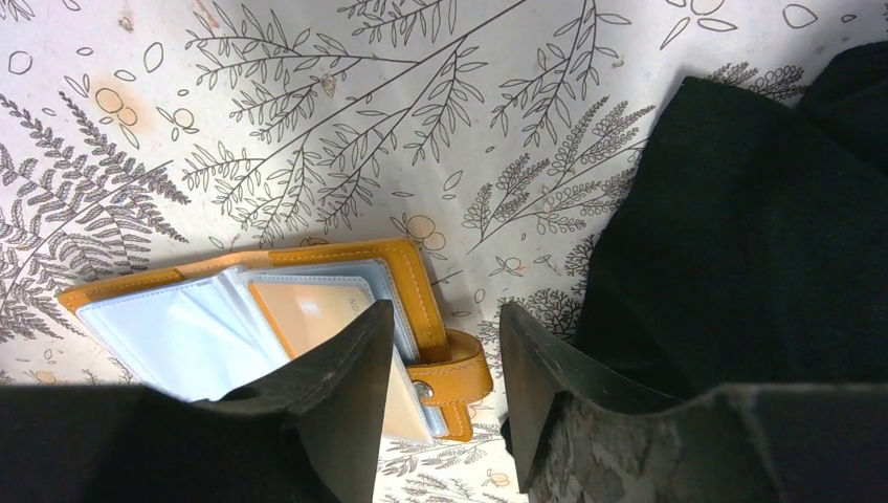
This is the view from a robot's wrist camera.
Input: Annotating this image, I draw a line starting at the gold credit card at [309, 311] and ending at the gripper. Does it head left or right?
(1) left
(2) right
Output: (2) right
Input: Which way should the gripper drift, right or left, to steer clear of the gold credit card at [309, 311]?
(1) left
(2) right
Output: (2) right
